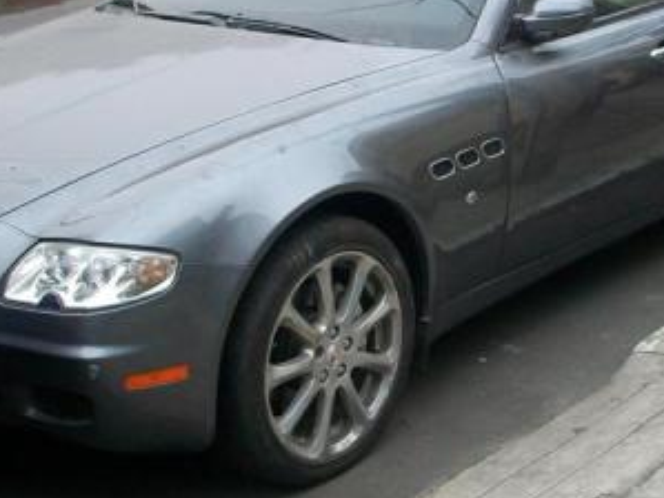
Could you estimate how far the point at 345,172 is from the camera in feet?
13.2

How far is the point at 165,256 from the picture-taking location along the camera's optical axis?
3.65 m

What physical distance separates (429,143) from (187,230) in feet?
3.03

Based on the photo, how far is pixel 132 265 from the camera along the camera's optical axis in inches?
143

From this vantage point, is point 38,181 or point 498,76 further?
point 498,76

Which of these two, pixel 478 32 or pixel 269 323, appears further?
pixel 478 32

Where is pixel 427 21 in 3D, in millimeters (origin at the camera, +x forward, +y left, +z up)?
(4749, -299, 713)

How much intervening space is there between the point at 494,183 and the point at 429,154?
34 cm

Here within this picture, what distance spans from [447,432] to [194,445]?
98cm

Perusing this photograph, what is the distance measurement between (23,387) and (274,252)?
0.70m

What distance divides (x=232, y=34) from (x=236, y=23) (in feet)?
0.38

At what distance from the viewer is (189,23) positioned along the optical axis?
502cm

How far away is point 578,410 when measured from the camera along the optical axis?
4508mm

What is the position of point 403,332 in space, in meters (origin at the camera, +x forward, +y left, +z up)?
(4.32, -0.20, -0.23)

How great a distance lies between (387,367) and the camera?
14.1 ft

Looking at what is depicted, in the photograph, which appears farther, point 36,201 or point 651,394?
point 651,394

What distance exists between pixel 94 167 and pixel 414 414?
1.33 m

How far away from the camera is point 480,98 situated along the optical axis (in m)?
4.53

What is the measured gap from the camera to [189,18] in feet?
16.6

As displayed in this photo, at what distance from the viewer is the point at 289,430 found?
4.00 meters

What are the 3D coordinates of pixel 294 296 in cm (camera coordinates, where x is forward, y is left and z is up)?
(396, 10, -12)
